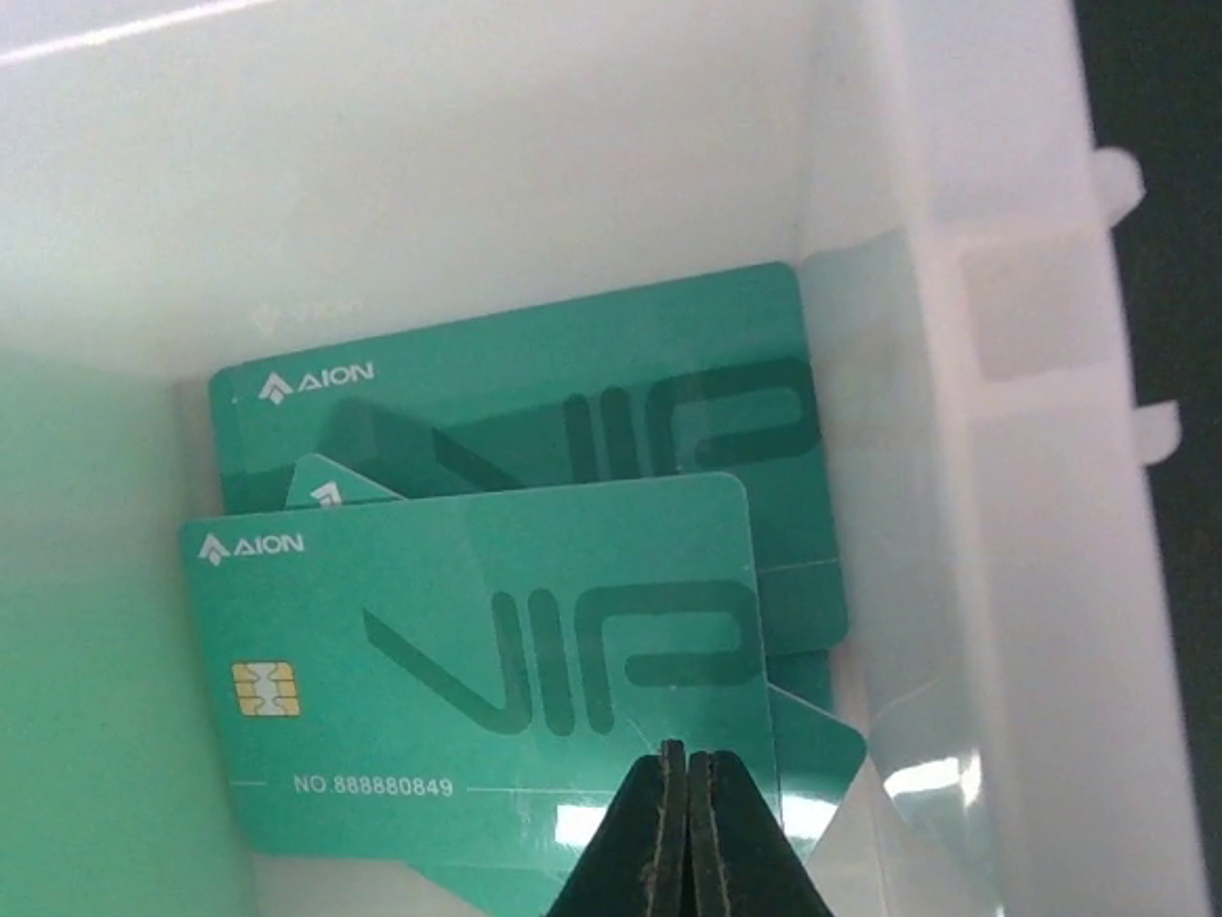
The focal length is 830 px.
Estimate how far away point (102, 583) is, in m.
0.109
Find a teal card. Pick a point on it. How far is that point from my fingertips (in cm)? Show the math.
Where the fingertips would meet: at (688, 794), depth ≈ 9.6 cm
Teal card: at (446, 674), depth ≈ 11.3 cm
Ahead = object depth − fingertip depth = 11.3 − 9.6 = 1.7 cm
Right of the fingertips ≈ -3.3 cm
Down from the fingertips ≈ -1.0 cm
Total distance = √(ahead² + right² + down²) = √(1.7² + (-3.3)² + (-1.0)²) = 3.8 cm
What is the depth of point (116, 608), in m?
0.111
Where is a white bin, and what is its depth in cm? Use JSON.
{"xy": [240, 179], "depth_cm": 7.1}
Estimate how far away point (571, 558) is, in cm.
10.7
